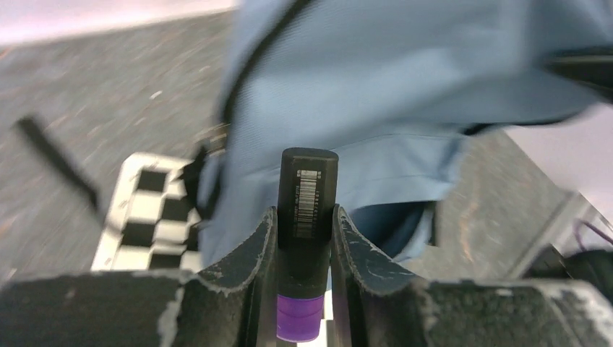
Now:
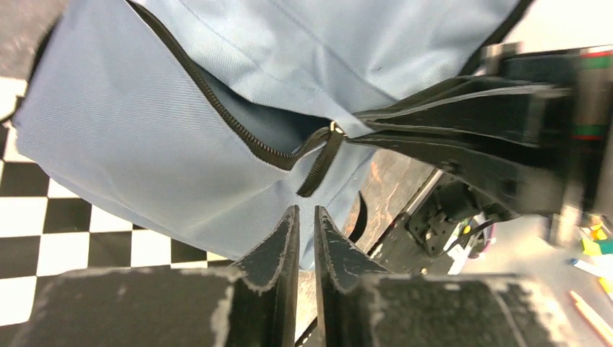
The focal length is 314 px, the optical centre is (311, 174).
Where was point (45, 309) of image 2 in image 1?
on the gripper
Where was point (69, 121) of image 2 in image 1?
hidden
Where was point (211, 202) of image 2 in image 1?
hidden
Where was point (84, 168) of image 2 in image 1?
hidden
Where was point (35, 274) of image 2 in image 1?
hidden
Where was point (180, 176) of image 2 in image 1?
hidden
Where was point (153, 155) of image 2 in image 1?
hidden
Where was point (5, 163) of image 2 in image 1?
[189, 226]
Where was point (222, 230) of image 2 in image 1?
hidden
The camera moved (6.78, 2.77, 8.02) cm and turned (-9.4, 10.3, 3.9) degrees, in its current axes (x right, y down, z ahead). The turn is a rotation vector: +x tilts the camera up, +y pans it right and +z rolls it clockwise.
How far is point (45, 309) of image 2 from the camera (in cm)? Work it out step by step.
Match in image 1: it moves with the camera, so can't triangulate
Depth by eye ≈ 3.1 cm
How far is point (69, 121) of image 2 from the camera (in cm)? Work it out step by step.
Match in image 1: hidden, so can't triangulate
Depth by eye ≈ 19.1 cm
